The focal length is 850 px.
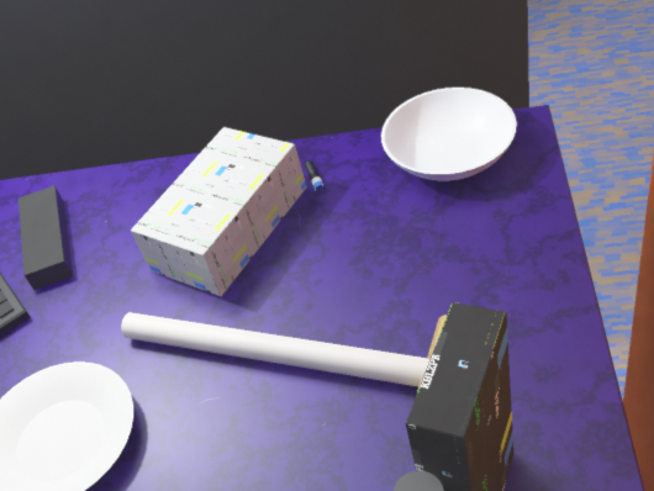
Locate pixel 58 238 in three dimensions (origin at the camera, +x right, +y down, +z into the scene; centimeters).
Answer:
(-29.2, -0.7, 91.5)

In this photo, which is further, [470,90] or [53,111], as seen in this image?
[53,111]

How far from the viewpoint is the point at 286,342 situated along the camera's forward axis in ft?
2.485

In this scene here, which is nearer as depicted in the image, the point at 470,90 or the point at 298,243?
the point at 298,243

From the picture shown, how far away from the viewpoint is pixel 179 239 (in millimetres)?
820

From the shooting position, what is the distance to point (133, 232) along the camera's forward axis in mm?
844

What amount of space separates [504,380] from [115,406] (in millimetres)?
367

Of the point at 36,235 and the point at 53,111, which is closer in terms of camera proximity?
the point at 36,235

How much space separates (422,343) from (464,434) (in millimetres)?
274

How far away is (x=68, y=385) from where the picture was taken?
0.789 metres

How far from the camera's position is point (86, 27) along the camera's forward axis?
118.3 cm

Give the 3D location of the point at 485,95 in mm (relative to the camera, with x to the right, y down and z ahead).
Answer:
(172, -162, 928)

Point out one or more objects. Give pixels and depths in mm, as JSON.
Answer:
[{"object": "hammer", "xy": [281, 348], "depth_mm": 755}, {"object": "bowl", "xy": [448, 133], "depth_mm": 944}, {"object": "box", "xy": [221, 210], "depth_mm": 838}, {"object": "block", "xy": [45, 238], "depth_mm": 919}]

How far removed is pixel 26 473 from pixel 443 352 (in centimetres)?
42.0

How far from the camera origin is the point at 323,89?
1.252 metres

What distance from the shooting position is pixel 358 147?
0.963m

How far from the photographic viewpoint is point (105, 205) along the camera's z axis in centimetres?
97.8

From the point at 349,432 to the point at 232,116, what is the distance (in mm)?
699
